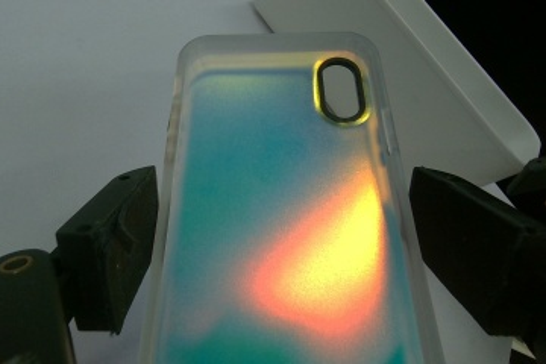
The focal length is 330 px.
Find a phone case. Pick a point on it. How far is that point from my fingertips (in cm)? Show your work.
Where the fingertips would meet: at (278, 200), depth ≈ 11.2 cm
Phone case: at (287, 279), depth ≈ 7.8 cm
Forward = object depth − fingertip depth = 7.8 − 11.2 = -3.4 cm
Right of the fingertips ≈ -0.1 cm
Down from the fingertips ≈ 1.7 cm
Straight-line distance = √(forward² + right² + down²) = √((-3.4)² + (-0.1)² + 1.7²) = 3.8 cm
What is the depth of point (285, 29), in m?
0.302
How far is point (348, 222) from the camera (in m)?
0.084
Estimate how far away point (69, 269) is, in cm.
6.5
